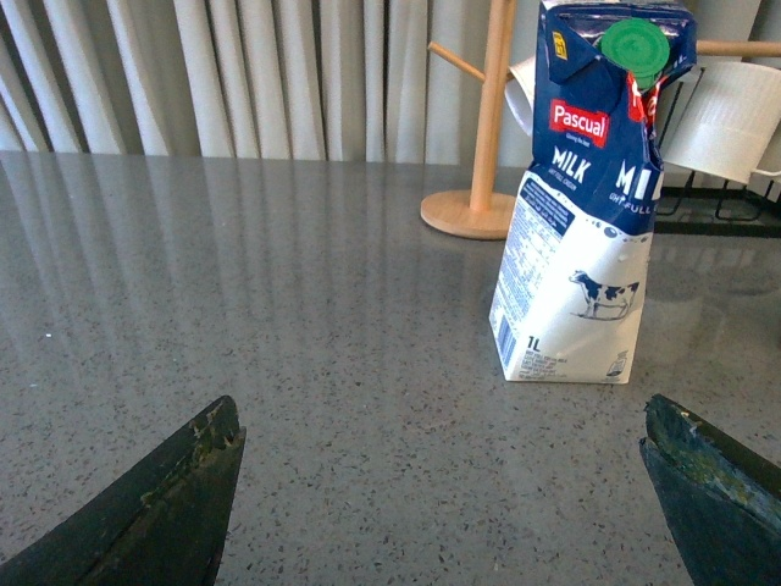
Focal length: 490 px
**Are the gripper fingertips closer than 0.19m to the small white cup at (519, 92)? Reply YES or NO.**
NO

